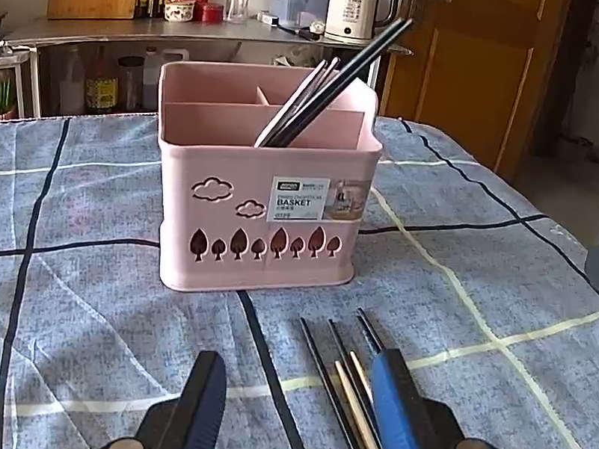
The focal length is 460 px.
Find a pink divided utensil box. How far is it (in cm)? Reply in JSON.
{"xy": [250, 217], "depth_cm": 30.1}
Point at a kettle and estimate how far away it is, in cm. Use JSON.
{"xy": [354, 1], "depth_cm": 118.6}
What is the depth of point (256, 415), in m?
0.239
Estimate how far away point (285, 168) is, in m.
0.283
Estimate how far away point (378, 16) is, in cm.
126.0
